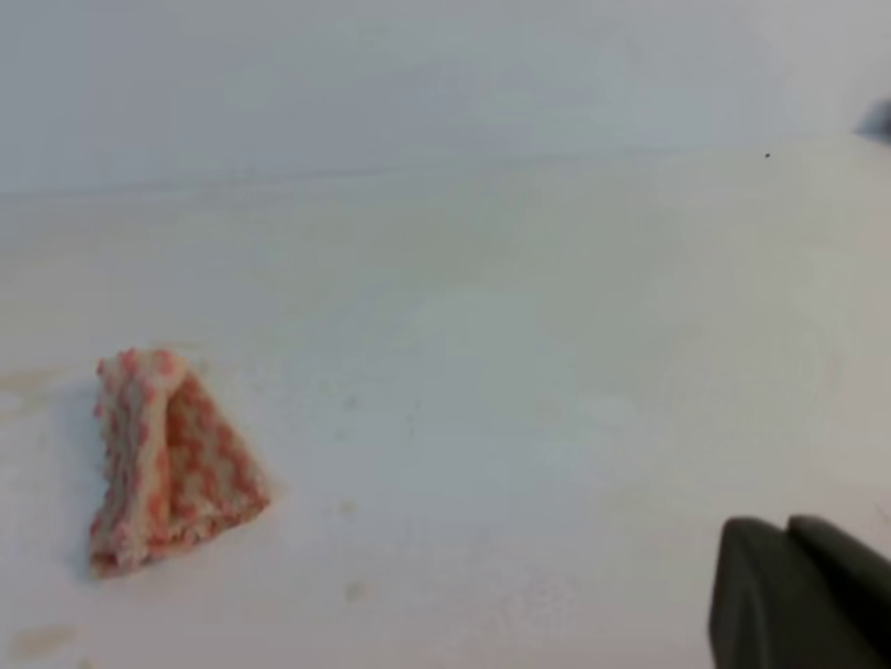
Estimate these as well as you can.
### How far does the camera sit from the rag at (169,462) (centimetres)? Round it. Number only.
35

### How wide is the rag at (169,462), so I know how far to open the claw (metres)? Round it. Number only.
0.07

